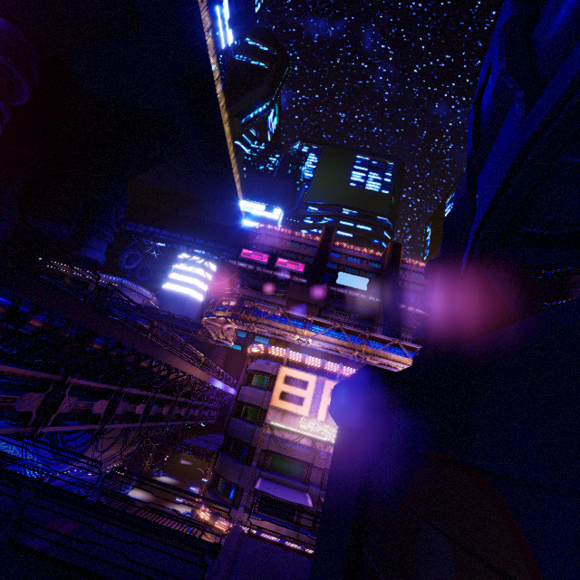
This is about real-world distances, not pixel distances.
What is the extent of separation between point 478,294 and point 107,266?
82691mm

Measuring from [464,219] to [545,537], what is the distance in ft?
18.5

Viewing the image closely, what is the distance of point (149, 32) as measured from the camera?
4847 cm

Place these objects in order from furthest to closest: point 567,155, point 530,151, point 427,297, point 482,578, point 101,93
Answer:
point 101,93 > point 427,297 > point 567,155 > point 482,578 > point 530,151

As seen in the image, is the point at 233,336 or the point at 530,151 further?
the point at 233,336

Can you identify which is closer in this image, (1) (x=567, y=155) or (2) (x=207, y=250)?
(1) (x=567, y=155)

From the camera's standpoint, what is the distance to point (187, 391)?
98.8 feet

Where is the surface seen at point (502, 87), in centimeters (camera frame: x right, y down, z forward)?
(147, -140, 200)

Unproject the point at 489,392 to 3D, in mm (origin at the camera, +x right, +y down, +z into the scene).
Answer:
(1518, 781, 2203)

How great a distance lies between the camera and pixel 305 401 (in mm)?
24359

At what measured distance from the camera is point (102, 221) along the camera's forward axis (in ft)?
179

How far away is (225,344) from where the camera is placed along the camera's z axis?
38031 mm

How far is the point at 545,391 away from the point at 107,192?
227 feet

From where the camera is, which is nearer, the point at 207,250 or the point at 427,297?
the point at 427,297

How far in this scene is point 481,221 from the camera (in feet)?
7.27

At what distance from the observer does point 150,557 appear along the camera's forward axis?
877 cm

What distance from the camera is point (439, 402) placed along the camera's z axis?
2889 millimetres

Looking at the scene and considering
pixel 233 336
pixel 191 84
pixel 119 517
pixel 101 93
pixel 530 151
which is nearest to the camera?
pixel 530 151

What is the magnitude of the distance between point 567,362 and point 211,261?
219 feet

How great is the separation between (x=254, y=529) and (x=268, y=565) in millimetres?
16143

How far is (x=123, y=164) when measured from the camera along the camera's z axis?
63.5 meters

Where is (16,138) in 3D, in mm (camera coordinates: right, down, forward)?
(-50613, -28118, 53719)

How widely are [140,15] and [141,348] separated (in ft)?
193
